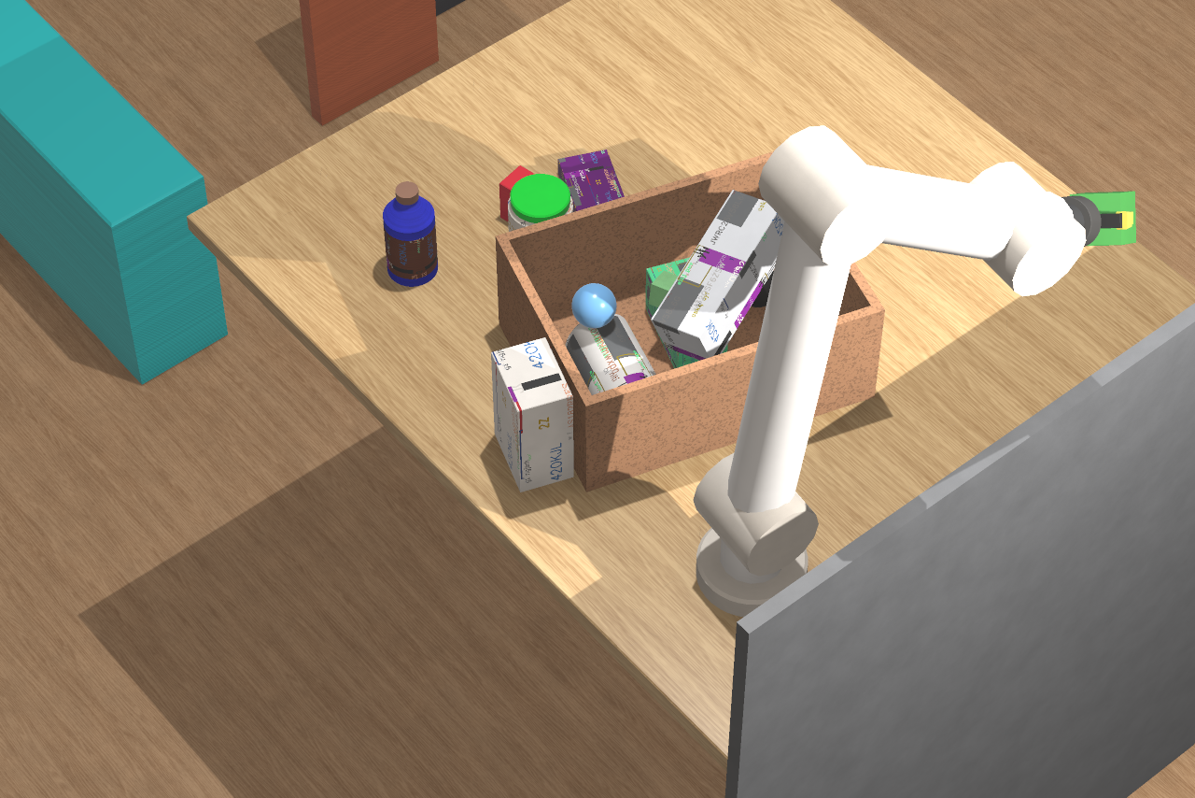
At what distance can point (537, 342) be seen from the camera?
11.428 ft

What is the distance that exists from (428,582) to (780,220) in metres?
1.249

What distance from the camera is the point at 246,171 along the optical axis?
16.876ft

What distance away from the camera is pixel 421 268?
373.3cm

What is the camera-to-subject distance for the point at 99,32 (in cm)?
537.4

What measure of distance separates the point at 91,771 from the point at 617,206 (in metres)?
1.352

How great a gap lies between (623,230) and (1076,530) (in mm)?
693

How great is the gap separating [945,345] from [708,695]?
63.1 centimetres

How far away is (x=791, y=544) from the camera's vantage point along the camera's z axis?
3.346 meters

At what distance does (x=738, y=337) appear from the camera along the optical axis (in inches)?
145.52

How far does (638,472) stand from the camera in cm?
355.2

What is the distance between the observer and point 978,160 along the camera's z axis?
390.3 centimetres

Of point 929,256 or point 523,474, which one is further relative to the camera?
point 929,256

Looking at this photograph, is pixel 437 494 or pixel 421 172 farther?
pixel 437 494

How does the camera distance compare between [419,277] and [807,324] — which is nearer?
[807,324]

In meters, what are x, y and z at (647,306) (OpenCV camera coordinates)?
(0.065, -0.122, 3.714)

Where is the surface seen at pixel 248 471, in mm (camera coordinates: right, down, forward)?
(-579, 120, 4709)

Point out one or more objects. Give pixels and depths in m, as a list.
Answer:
- bottle (410, 237): 3.682 m
